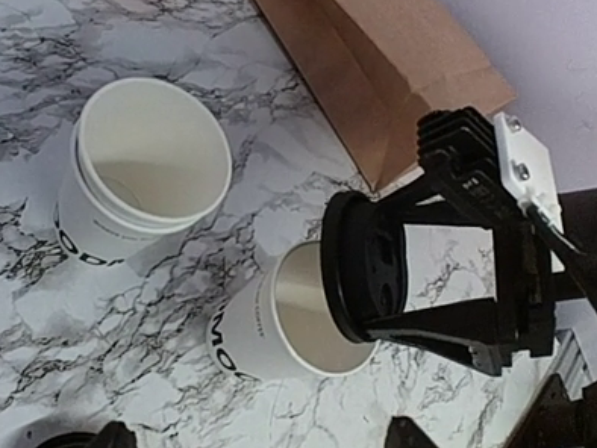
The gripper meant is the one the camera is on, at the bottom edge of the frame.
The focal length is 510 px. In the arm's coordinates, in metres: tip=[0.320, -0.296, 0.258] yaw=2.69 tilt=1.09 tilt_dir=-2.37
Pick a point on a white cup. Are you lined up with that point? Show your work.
White cup: pixel (273, 333)
Where the gripper would land if lowered vertically: (49, 443)
Error right in the picture ≈ 0.105 m
Error up in the picture ≈ 0.070 m
Picture right, in the arm's axes = (cos(yaw), sin(yaw)) = (cos(2.69), sin(2.69)) = (-0.900, 0.436)
Picture up, in the arm's axes = (-sin(yaw), cos(yaw)) = (-0.436, -0.900)
Move = error right × picture right + error up × picture up = 0.105 × (-0.900, 0.436) + 0.070 × (-0.436, -0.900) = (-0.125, -0.017) m
Target = tip + move = (0.320, -0.296) + (-0.125, -0.017) = (0.195, -0.313) m
Distance to move = √((-0.125)² + (-0.017)²) = 0.126 m
Lined up (within 0.02 m)? 0.126 ≥ 0.02, so no
